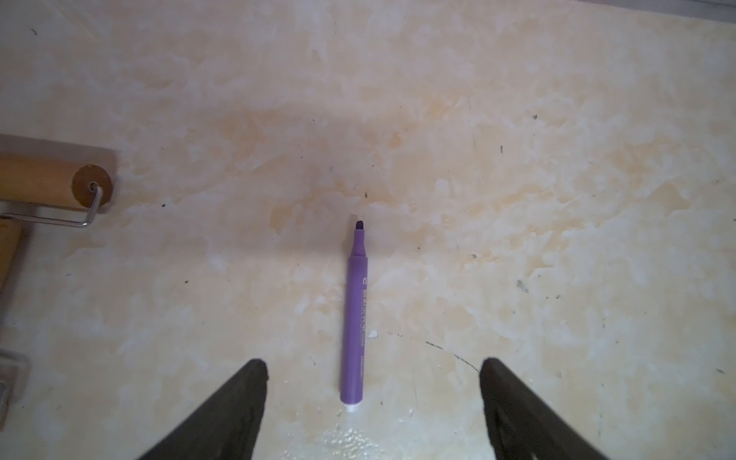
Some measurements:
* **required lateral move for the uncapped purple pen at [353, 318]:** Left.
* **forward reach from fingertips to the uncapped purple pen at [353, 318]:** 7 centimetres.
